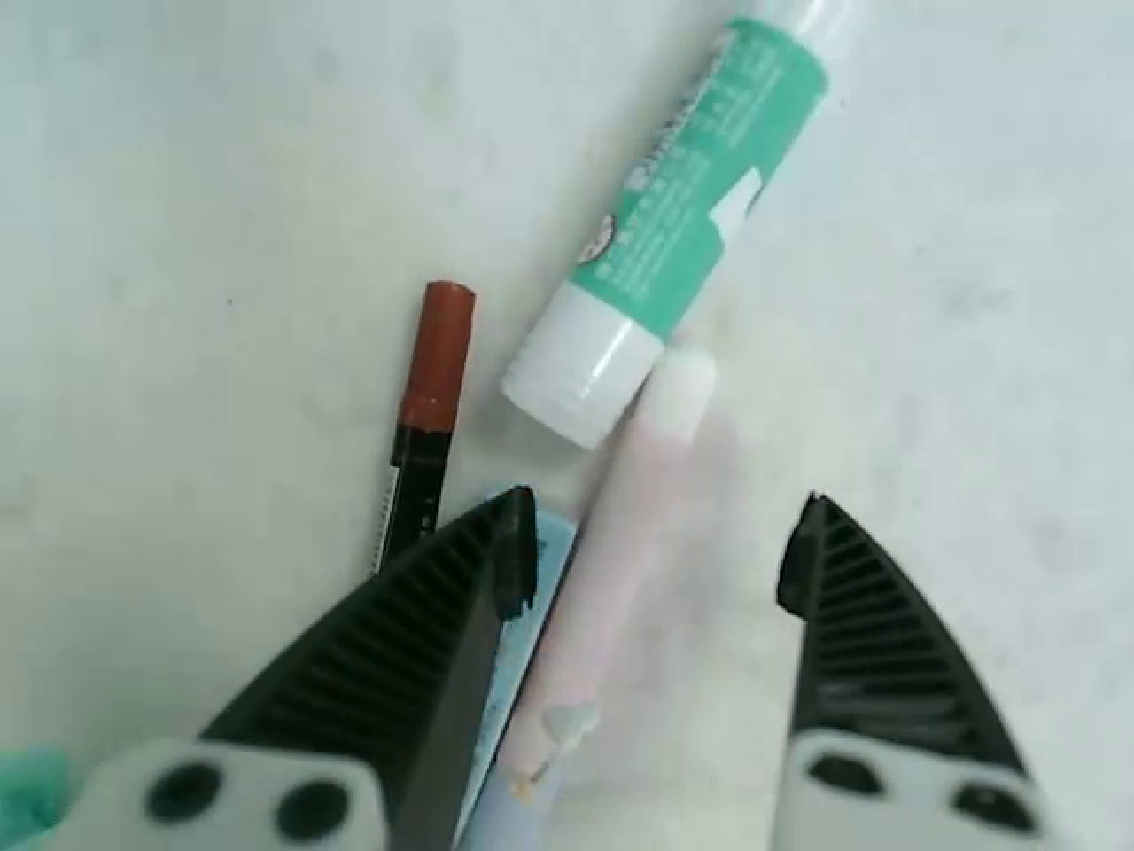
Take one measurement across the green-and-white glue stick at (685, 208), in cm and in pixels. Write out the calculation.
Physical span ≈ 2.2 cm
Edge pixels: (629, 173), (731, 237)
Span in pixels = √((731 − 629)² + (237 − 173)²) = 120 px
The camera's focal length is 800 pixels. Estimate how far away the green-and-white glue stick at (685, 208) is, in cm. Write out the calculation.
Depth = focal length × physical span / span in pixels = 800 × 2.2 / 120 = 14.7 cm
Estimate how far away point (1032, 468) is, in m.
0.147
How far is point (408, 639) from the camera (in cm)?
10.1
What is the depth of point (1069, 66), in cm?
14.6
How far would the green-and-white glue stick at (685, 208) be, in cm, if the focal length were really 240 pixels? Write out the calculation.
Depth = focal length × physical span / span in pixels = 240 × 2.2 / 120 = 4.4 cm
